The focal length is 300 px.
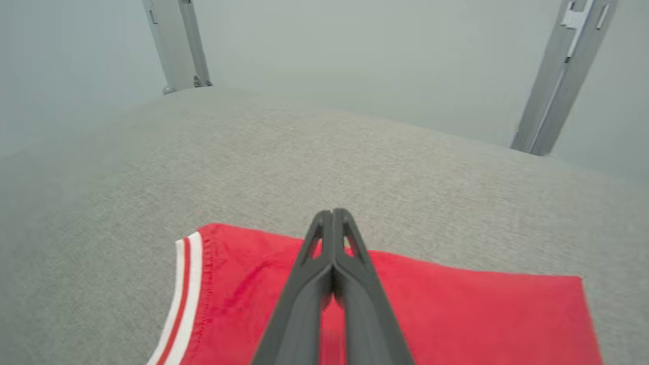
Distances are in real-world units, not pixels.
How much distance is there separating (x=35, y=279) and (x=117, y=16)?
87.8cm

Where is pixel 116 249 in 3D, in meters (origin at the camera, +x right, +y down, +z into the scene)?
(-0.166, 0.054, 0.236)

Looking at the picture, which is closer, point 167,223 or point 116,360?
point 116,360

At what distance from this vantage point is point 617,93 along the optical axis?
50.2cm

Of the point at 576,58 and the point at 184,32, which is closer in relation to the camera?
the point at 576,58

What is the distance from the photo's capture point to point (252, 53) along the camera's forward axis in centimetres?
91.4

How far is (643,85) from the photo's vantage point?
0.477 metres

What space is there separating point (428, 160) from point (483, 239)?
119 millimetres

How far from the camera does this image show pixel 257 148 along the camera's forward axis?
35.3cm

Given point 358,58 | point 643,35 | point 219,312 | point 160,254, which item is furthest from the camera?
point 358,58

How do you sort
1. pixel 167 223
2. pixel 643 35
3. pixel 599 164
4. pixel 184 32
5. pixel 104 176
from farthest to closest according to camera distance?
1. pixel 184 32
2. pixel 599 164
3. pixel 643 35
4. pixel 104 176
5. pixel 167 223

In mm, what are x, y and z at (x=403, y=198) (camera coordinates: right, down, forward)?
(70, 14, 269)

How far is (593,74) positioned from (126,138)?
29.05 inches

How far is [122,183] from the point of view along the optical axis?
306 mm

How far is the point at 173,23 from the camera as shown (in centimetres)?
98.2

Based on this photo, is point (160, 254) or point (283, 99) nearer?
point (160, 254)

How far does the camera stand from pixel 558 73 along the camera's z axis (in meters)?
0.538

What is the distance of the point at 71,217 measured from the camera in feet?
0.888

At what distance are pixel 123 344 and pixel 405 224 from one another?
209mm

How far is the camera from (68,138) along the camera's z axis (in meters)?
0.414

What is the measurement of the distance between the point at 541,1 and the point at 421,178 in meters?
0.452

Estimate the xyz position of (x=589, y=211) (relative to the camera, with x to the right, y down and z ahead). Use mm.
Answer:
(229, 25, 259)

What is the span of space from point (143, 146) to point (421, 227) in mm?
338
